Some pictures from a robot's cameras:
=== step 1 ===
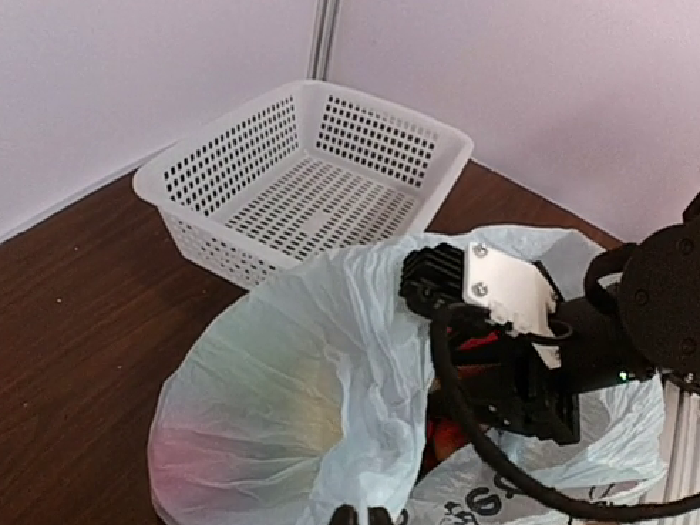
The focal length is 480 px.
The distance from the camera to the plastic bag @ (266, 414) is 27.7 cm.
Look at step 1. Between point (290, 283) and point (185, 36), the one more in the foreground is point (290, 283).
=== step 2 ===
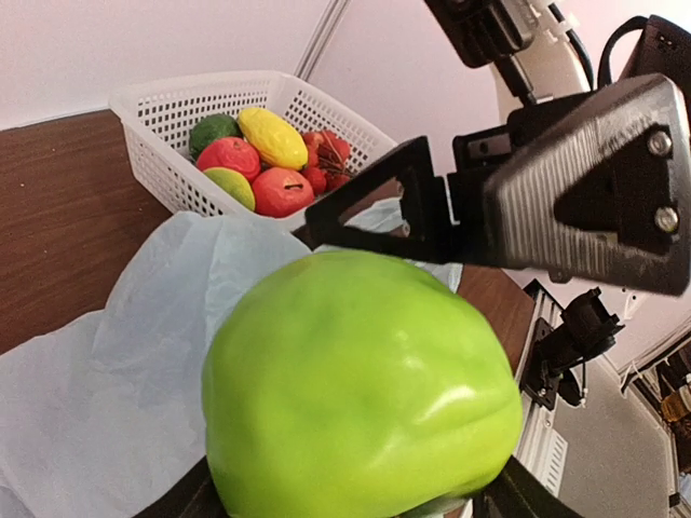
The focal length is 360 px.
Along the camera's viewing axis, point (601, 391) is 55.4 cm out.
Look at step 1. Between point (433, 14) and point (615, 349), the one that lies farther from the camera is point (433, 14).
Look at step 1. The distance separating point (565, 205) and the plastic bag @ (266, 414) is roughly 66.4 cm.
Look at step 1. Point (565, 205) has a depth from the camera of 75.7 cm.
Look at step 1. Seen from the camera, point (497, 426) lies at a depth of 25.5 cm.
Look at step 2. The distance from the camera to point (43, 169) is 30.9 cm.
